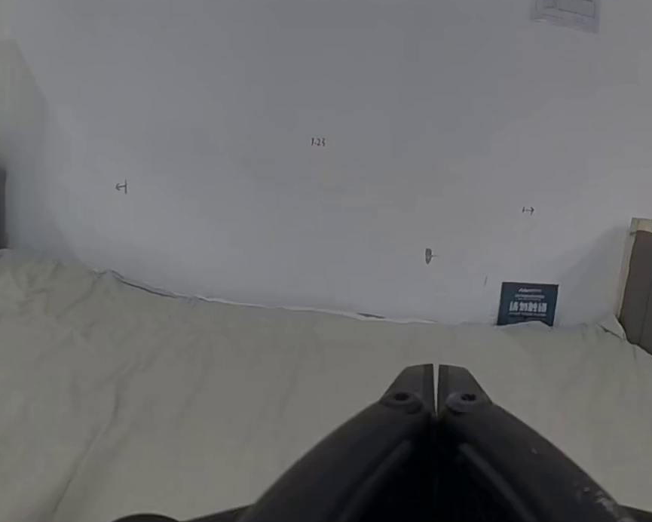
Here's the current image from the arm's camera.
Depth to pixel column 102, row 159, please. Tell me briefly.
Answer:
Along the camera's viewing axis, pixel column 102, row 159 is 131 cm out.
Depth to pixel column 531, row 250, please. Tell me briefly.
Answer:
Along the camera's viewing axis, pixel column 531, row 250 is 113 cm out.
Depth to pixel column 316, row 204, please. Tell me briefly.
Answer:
Along the camera's viewing axis, pixel column 316, row 204 is 121 cm out.
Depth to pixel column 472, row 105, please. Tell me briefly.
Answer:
Along the camera's viewing axis, pixel column 472, row 105 is 107 cm out.
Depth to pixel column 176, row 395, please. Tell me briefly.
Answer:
Along the camera's viewing axis, pixel column 176, row 395 is 72 cm out.
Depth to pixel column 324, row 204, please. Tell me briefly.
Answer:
Along the camera's viewing axis, pixel column 324, row 204 is 121 cm out.
